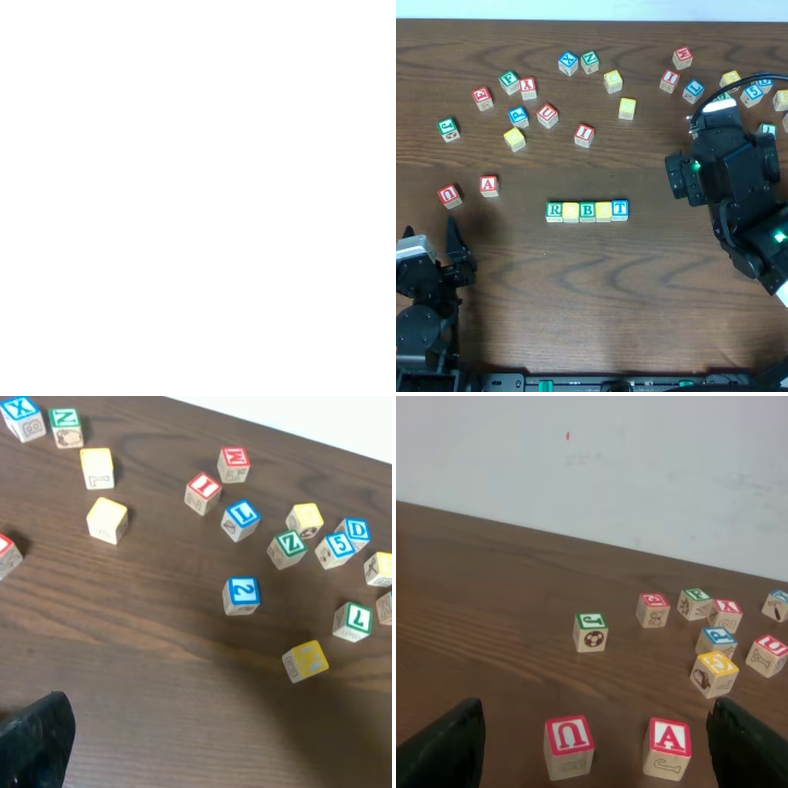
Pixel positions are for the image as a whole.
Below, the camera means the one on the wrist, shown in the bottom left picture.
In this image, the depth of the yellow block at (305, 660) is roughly 13.4 inches.
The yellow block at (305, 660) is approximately 1.7 inches in width.
